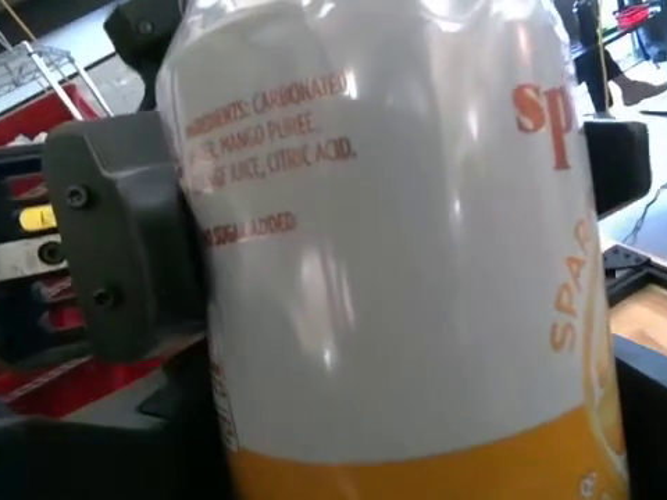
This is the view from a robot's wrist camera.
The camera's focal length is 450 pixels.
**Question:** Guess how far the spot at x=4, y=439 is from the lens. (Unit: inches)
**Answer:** 1.5

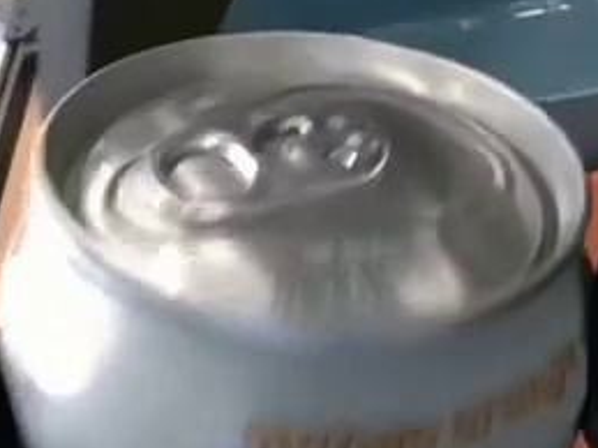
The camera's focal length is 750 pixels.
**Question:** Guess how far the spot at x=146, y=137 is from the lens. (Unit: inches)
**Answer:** 3.2

